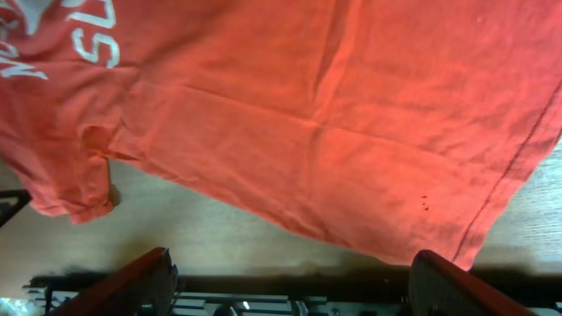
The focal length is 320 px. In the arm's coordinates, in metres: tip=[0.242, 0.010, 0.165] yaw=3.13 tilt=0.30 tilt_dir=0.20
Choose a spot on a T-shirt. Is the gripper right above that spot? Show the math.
T-shirt: at (352, 99)
Where the gripper would land: (360, 88)
Error right in the image: about -0.005 m
Error up in the image: about -0.009 m
Image right, in the arm's axes = (cos(yaw), sin(yaw)) = (cos(3.13), sin(3.13)) = (-1.000, 0.012)
Image up, in the arm's axes = (-sin(yaw), cos(yaw)) = (-0.012, -1.000)
Move = error right * image right + error up * image up = -0.005 * (-1.000, 0.012) + (-0.009) * (-0.012, -1.000) = (0.005, 0.009) m
New position = tip + move = (0.242, 0.010) + (0.005, 0.009) = (0.247, 0.019) m
Length of the move = sqrt(0.005^2 + 0.009^2) = 0.010 m
Lined up (within 0.02 m)? 0.010 < 0.02, so yes
